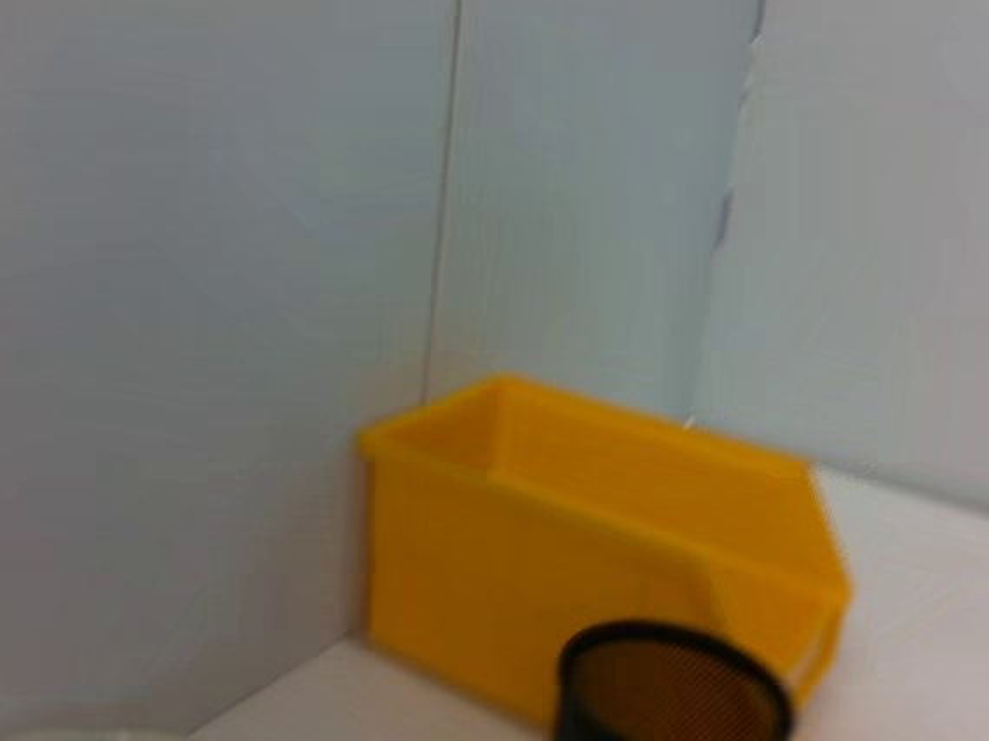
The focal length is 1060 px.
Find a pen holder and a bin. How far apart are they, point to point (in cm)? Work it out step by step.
Pen holder: pixel (672, 694), depth ≈ 41.9 cm
Bin: pixel (606, 548), depth ≈ 46.6 cm
Gap in the image plane ≈ 5.0 cm
Depth gap = 46.6 − 41.9 = 4.7 cm
Distance = √(gap in the image plane² + depth gap²) = √(5.0² + 4.7²) = 6.9 cm
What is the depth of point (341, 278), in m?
0.50
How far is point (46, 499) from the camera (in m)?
0.39
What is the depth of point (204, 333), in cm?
43.6
